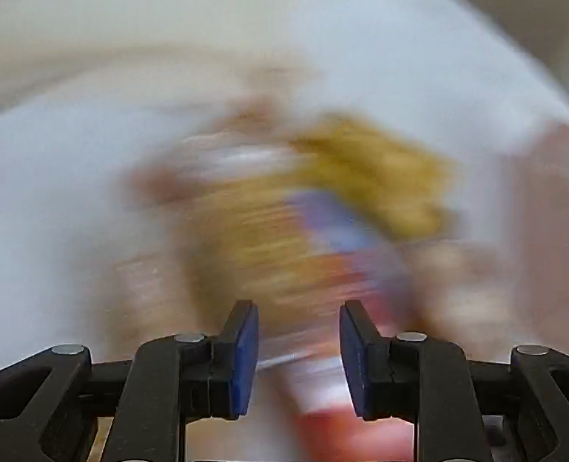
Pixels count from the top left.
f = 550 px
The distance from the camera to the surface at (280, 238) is 9.7 in.
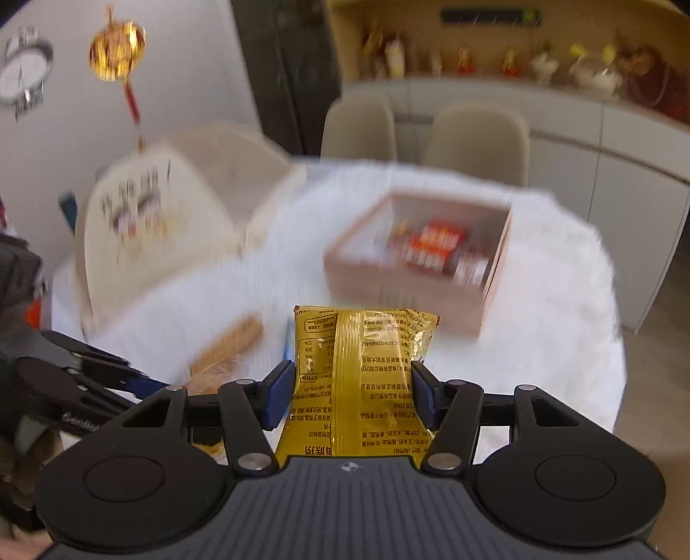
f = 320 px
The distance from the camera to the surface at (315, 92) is 61.4 in.
